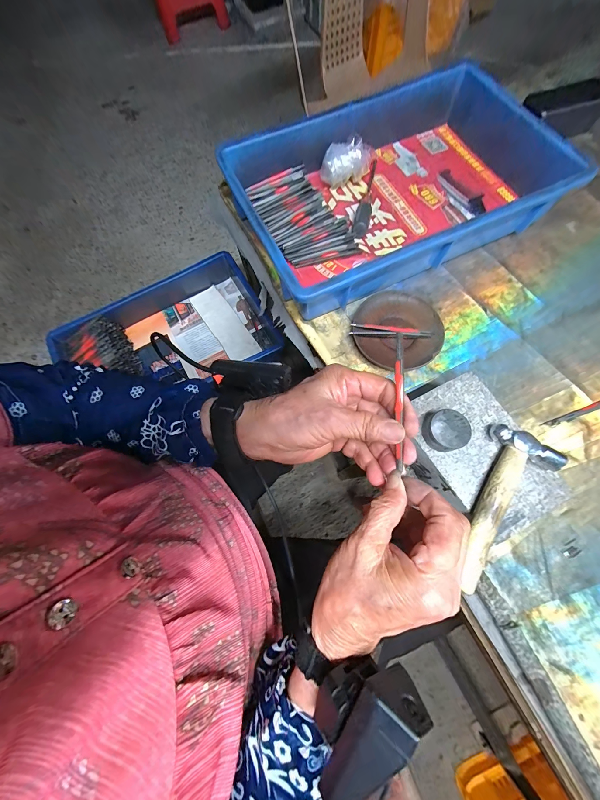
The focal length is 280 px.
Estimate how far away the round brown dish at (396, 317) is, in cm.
37.6
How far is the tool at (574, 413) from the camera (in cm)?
34.0
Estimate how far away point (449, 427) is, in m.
0.26
